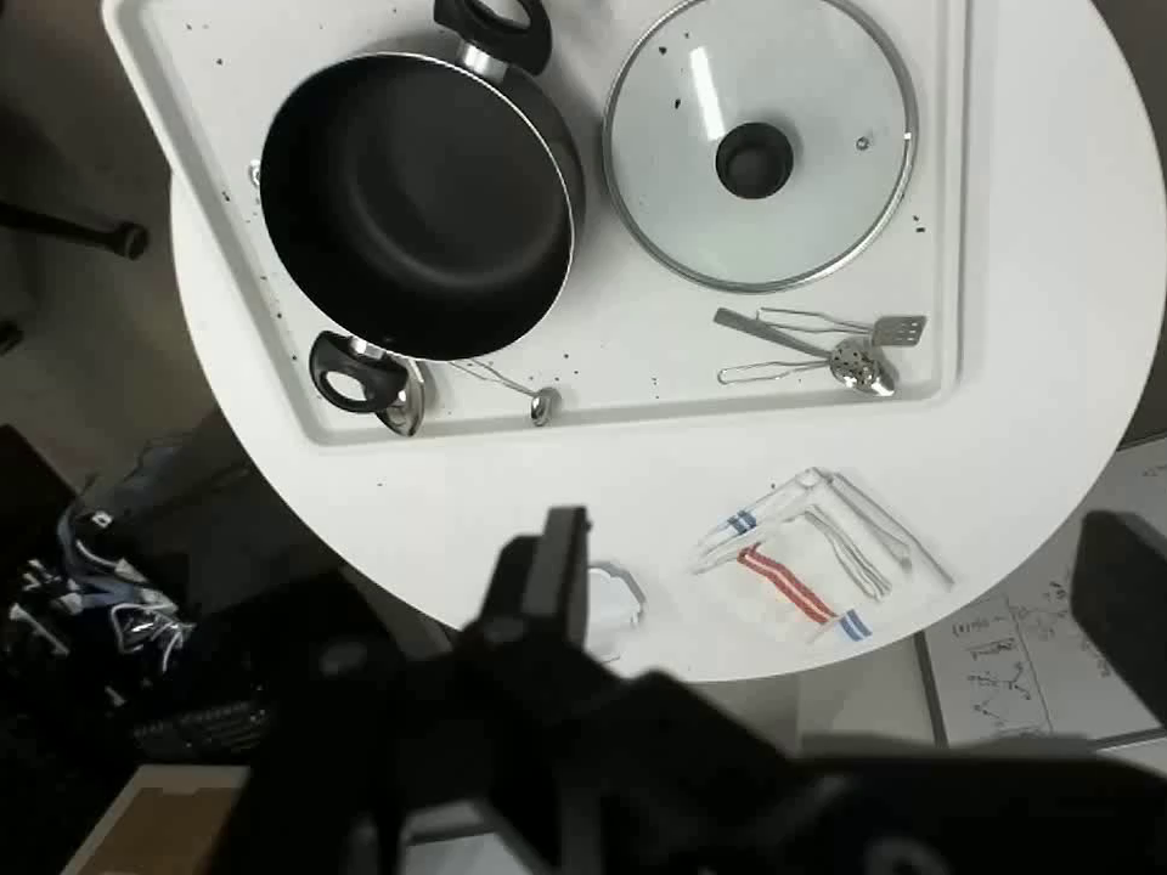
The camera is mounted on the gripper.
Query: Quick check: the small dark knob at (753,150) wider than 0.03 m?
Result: Yes
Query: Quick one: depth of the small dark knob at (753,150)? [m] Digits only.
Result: 0.662
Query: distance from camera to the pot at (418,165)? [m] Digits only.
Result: 0.761
